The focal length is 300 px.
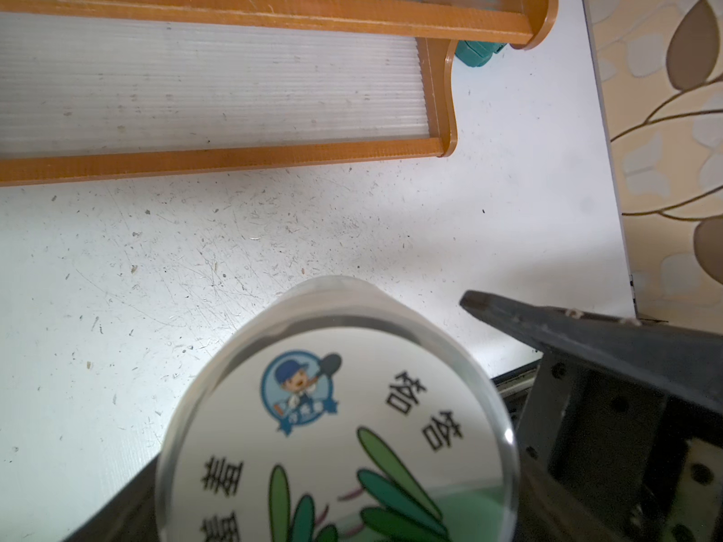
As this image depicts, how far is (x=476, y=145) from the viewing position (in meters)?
0.435

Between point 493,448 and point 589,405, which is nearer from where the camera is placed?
point 493,448

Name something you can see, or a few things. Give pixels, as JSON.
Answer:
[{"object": "white lid", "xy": [334, 422]}]

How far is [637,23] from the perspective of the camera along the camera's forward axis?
0.535m

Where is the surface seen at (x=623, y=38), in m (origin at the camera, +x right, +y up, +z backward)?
(0.453, 0.379, -0.555)

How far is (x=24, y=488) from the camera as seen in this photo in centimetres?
25.6

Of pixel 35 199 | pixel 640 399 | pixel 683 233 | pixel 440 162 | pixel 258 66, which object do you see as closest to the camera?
pixel 640 399

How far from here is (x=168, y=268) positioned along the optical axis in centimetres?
30.0

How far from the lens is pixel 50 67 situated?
269 millimetres

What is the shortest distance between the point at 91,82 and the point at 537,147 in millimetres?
560

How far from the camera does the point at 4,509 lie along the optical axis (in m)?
0.251

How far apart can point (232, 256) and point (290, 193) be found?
0.304 ft

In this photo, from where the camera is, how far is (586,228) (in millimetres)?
503

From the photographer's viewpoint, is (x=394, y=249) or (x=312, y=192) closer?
(x=312, y=192)

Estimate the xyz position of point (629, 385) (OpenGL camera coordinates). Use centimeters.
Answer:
(10.4, -4.2, -12.4)

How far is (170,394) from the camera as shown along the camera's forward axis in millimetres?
298

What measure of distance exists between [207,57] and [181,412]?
376 millimetres

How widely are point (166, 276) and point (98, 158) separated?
0.384 ft
